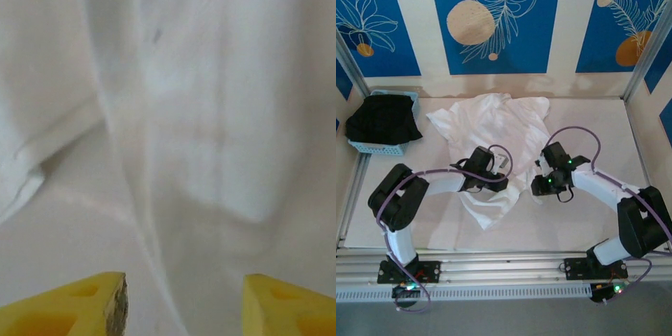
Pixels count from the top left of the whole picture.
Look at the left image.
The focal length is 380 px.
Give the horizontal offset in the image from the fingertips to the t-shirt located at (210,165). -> Taken left-right from the claw, the t-shirt located at (210,165) is located 0.9 cm right.
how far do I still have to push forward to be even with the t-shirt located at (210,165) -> For the fingertips to be even with the t-shirt located at (210,165), the arm must advance 5.0 cm.
